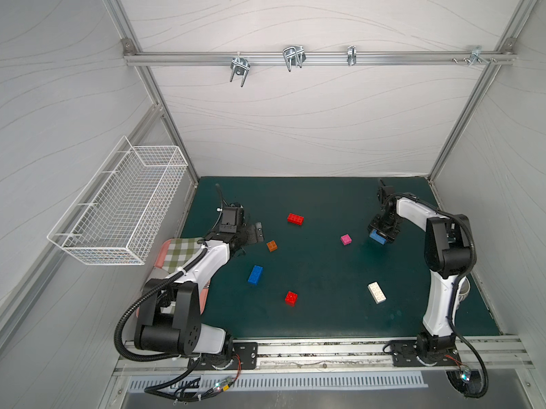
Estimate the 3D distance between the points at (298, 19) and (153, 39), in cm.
46.9
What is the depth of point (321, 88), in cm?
92.5
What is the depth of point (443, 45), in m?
0.83
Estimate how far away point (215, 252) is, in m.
0.58
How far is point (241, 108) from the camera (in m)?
0.99
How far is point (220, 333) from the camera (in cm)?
63.6
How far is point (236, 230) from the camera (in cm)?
70.9
